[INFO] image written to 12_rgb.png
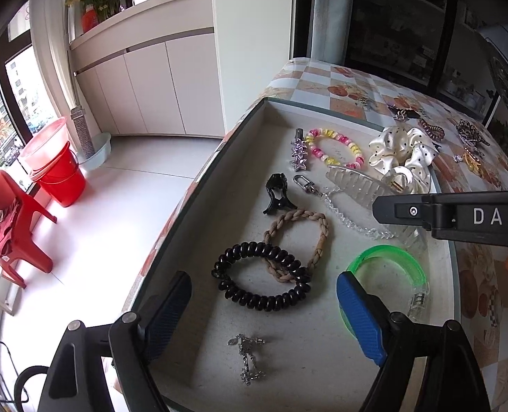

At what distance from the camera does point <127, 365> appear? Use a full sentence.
The camera sees point <127, 365> at a depth of 4.3 centimetres.
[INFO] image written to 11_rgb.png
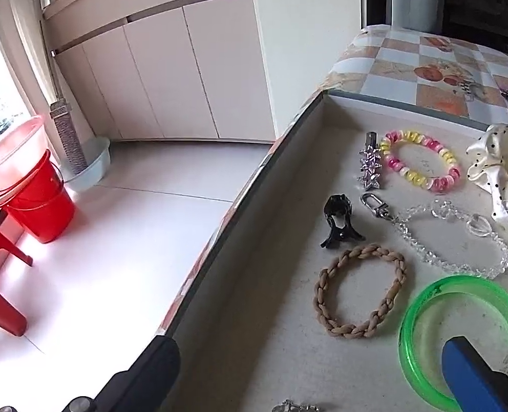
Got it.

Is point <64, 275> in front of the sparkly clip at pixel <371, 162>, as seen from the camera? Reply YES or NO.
NO
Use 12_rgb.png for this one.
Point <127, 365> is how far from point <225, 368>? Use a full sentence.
The distance from point <225, 368> to point <127, 365> is 8.4 centimetres.
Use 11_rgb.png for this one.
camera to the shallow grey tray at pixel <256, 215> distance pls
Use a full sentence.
The camera is separated from the shallow grey tray at pixel <256, 215> by 19.9 centimetres.
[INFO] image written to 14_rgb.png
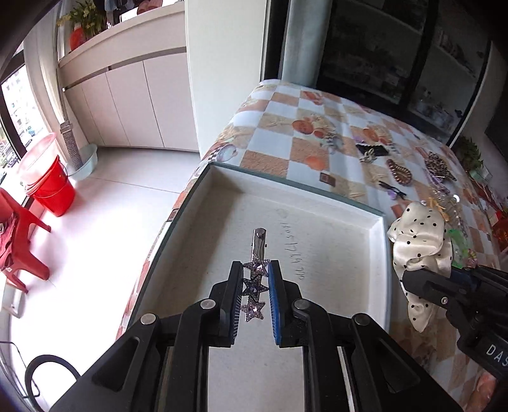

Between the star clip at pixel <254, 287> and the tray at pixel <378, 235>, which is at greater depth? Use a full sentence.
Seen from the camera, of the star clip at pixel <254, 287> and the tray at pixel <378, 235> the further one is the tray.
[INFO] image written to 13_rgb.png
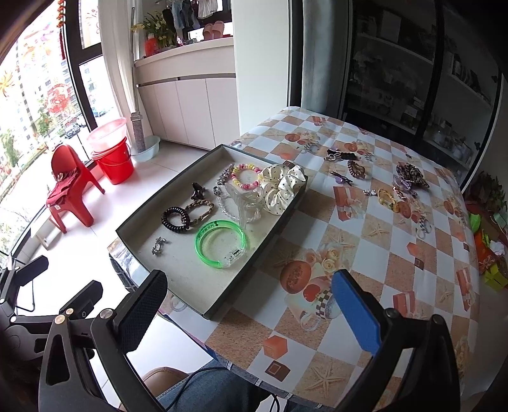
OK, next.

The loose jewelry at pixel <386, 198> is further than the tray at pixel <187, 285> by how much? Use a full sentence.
The depth gap between the tray at pixel <187, 285> and the farther loose jewelry at pixel <386, 198> is 9.8 centimetres.
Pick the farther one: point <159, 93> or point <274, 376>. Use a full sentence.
Looking at point <159, 93> and point <274, 376>, the one further back is point <159, 93>.
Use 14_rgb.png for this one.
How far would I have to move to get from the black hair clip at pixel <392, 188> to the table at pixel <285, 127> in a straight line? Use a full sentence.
Measured in 3D, the distance from the black hair clip at pixel <392, 188> to the table at pixel <285, 127> is 21.5 centimetres.
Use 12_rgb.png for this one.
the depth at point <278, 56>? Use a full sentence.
Point <278, 56> appears at a camera distance of 58.3 centimetres.
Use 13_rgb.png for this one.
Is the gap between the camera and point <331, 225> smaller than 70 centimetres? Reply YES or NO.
YES
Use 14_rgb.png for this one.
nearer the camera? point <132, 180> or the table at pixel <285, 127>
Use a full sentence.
Comparing how far point <132, 180> and the table at pixel <285, 127> are from the camera, the nearer is the table at pixel <285, 127>.
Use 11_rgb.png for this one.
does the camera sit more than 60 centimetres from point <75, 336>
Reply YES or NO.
YES
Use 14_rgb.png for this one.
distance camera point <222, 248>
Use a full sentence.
Seen from the camera, point <222, 248> lies at a depth of 18.8 centimetres.
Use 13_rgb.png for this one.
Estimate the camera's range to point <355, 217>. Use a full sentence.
The distance from the camera to point <355, 217> is 32.8 centimetres.
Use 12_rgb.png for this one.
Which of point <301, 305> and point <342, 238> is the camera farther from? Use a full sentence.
Between point <301, 305> and point <342, 238>, the object deeper in the scene is point <342, 238>.
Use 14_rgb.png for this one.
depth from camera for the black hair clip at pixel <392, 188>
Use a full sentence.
The black hair clip at pixel <392, 188> sits 26.3 centimetres from the camera.
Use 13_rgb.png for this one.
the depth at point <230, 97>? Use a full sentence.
Point <230, 97> lies at roughly 96.9 centimetres from the camera.
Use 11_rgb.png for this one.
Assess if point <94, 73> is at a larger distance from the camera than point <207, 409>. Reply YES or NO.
YES
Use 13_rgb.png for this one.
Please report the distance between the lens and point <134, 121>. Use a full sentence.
Point <134, 121> lies at roughly 131.6 centimetres from the camera.
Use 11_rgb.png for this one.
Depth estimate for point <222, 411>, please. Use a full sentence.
Point <222, 411> is at a depth of 13.6 centimetres.
